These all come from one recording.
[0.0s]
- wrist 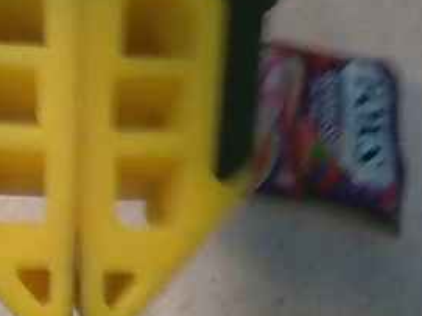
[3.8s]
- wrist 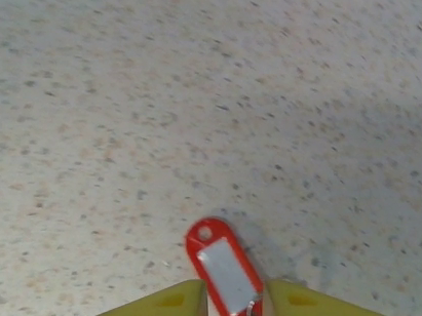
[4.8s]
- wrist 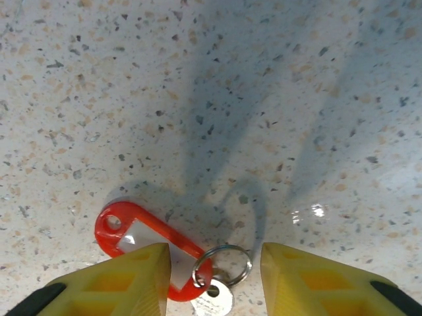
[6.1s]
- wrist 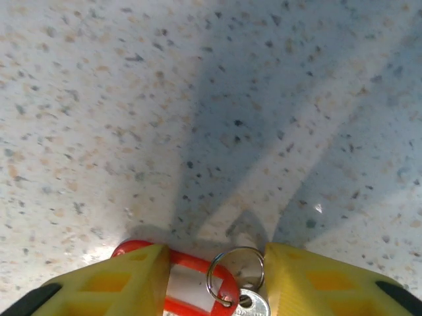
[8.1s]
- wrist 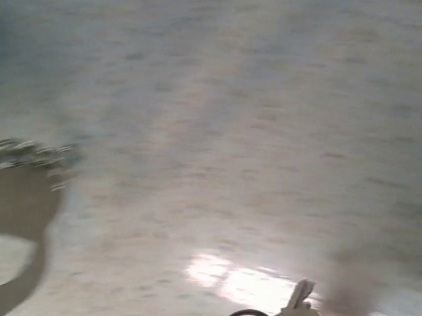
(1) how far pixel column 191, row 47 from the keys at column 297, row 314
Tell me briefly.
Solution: Estimated: 0.118 m.
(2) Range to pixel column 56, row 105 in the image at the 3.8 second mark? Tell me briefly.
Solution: About 0.198 m.
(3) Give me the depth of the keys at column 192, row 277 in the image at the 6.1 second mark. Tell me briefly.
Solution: Roughly 0.095 m.
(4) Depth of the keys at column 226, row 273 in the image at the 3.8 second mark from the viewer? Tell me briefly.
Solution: Maybe 0.174 m.
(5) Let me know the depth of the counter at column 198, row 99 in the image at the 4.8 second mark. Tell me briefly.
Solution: 0.090 m.
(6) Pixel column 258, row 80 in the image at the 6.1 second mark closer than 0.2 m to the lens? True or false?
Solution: true
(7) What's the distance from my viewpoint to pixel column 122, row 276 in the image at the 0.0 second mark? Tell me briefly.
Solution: Somewhere near 0.089 m.
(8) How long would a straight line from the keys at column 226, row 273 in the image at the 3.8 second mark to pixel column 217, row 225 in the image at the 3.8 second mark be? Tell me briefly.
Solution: About 0.020 m, straight-line.
